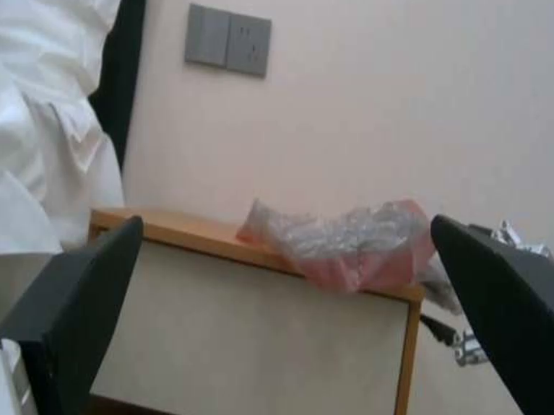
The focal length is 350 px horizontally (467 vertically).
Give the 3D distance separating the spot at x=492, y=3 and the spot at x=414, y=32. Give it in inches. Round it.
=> They're about 7 inches apart.
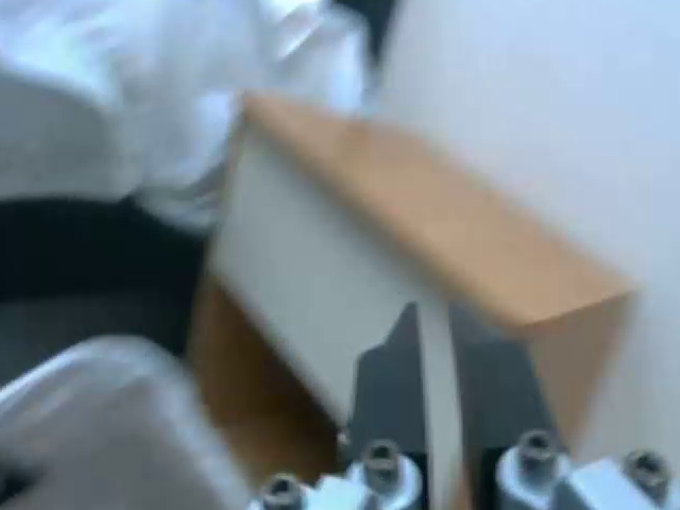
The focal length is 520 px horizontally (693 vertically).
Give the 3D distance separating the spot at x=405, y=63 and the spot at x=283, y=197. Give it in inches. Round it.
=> They're about 16 inches apart.
